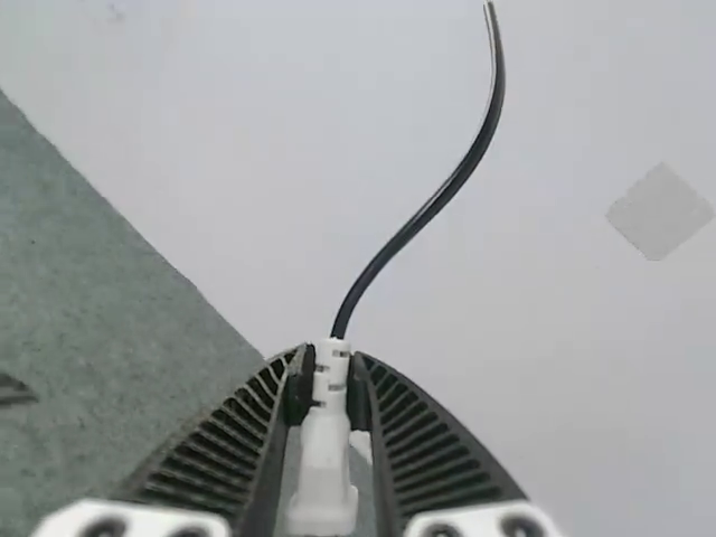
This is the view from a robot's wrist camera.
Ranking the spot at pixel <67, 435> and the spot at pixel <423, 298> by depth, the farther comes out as the spot at pixel <423, 298>.
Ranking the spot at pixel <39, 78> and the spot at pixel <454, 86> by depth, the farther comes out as the spot at pixel <39, 78>.
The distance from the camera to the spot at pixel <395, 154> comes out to 48.2 centimeters.
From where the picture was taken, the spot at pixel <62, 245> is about 50.4 centimeters away.
